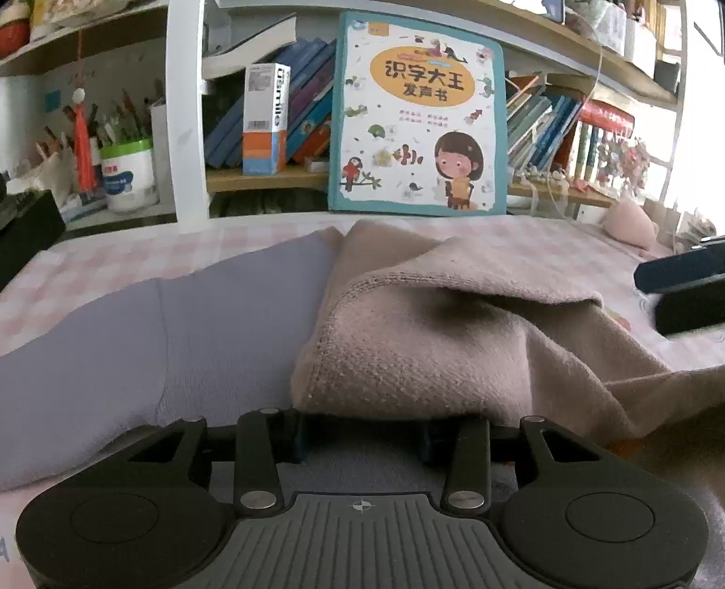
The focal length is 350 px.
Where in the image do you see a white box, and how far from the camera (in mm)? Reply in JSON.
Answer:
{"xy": [266, 118], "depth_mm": 381}

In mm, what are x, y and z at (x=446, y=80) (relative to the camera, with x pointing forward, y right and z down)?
(411, 114, -294)

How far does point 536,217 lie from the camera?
53.2cm

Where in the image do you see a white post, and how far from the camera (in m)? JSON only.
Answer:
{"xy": [187, 101], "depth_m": 0.321}

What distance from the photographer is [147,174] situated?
1.341 ft

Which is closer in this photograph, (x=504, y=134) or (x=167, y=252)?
(x=167, y=252)

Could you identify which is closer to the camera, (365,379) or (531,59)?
(365,379)

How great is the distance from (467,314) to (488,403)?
0.036m

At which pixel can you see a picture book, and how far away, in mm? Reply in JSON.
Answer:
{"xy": [417, 115], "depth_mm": 415}

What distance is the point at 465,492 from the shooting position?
5.9 cm

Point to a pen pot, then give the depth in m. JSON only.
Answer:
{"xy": [125, 173], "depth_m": 0.388}

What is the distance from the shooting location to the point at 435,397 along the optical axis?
3.67 inches

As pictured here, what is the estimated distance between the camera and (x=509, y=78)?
52.4 centimetres

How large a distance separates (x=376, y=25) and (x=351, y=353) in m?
0.473

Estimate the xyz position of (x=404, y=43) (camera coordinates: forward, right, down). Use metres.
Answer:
(0.390, 0.057, -0.340)

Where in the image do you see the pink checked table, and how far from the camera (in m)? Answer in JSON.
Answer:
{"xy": [249, 239], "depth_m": 0.347}

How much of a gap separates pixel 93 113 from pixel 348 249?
0.590 m

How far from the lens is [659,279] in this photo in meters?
0.156

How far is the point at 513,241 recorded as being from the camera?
1.300 ft

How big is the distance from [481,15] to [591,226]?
397 mm

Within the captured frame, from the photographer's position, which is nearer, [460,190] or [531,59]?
[460,190]

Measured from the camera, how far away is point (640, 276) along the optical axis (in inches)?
6.62
